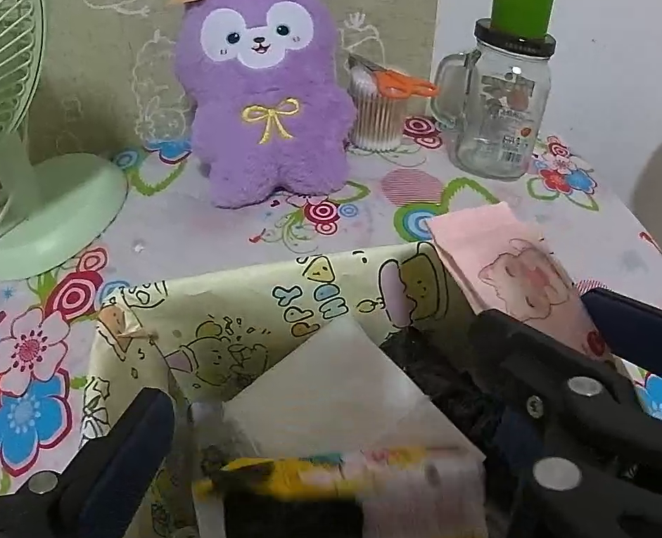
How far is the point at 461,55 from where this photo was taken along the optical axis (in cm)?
34.5

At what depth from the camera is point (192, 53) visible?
0.31m

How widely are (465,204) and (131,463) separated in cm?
33.2

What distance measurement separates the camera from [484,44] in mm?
309

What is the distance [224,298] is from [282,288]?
0.02 m

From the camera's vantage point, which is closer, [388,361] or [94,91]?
[388,361]

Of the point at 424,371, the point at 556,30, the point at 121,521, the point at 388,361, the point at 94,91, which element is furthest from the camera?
the point at 556,30

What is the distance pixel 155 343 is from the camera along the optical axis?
0.585 ft

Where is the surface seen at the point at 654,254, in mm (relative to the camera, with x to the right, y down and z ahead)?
(298, -15, 317)

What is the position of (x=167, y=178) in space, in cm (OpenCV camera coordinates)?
(-15.6, -8.6, 38.8)

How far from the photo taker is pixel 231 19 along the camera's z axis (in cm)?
29.9

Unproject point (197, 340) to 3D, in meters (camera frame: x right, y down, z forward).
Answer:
(-0.059, 0.031, 0.182)

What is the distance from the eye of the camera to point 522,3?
0.27m

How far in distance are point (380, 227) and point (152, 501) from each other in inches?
10.03

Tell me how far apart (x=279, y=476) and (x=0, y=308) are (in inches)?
12.02

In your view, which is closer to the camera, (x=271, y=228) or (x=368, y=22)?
(x=271, y=228)

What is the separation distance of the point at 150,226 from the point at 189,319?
0.653ft

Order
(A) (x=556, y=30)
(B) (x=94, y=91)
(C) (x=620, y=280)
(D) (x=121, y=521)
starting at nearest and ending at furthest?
(D) (x=121, y=521) → (C) (x=620, y=280) → (B) (x=94, y=91) → (A) (x=556, y=30)

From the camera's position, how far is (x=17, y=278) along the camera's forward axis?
0.974 ft

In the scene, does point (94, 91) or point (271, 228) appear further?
point (94, 91)

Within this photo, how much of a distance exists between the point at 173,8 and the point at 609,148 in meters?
0.62

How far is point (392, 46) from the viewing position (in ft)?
1.35

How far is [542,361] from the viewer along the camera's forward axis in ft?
0.29
